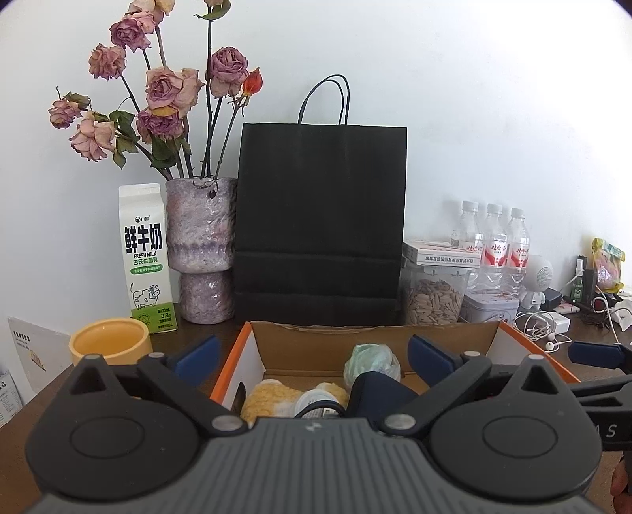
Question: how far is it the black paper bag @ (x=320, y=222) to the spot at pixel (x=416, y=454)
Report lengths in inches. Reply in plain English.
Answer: It's about 15.7 inches.

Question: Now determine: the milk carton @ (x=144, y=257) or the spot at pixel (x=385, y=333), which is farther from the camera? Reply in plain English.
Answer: The milk carton @ (x=144, y=257) is the more distant one.

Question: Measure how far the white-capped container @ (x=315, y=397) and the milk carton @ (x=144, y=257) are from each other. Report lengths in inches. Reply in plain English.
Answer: Around 13.1 inches, point to point.

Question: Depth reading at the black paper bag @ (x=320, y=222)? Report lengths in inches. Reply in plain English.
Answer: Looks like 17.1 inches.

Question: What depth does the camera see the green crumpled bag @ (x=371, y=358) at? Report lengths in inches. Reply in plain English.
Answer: I'd estimate 11.2 inches.

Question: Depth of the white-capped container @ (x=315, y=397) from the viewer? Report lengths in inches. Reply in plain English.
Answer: Roughly 7.8 inches from the viewpoint.

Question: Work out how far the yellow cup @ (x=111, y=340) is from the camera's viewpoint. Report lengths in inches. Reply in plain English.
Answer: Roughly 10.8 inches.

